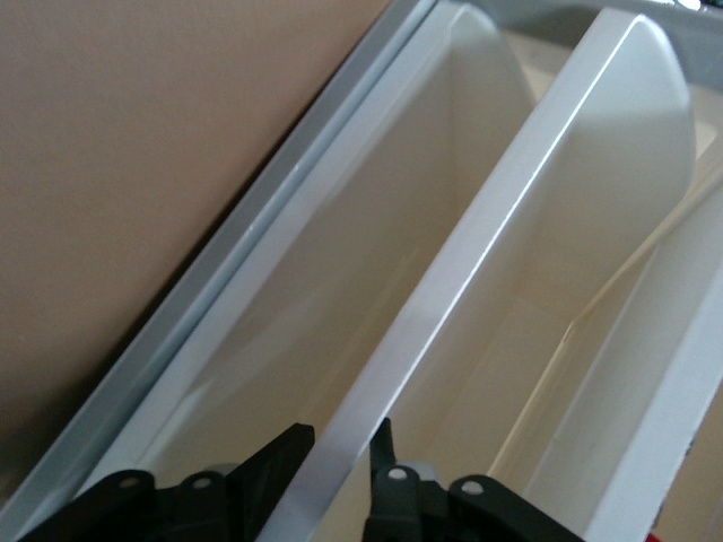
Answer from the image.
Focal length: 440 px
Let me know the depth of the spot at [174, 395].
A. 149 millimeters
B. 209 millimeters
A.
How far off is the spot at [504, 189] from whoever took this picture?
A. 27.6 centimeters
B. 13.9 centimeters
B.
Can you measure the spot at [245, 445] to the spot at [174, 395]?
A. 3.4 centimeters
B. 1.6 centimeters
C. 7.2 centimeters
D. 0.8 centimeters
C.
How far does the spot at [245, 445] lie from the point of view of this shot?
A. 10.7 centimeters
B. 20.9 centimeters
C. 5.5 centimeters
B.
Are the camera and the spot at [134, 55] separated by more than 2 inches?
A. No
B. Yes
B.
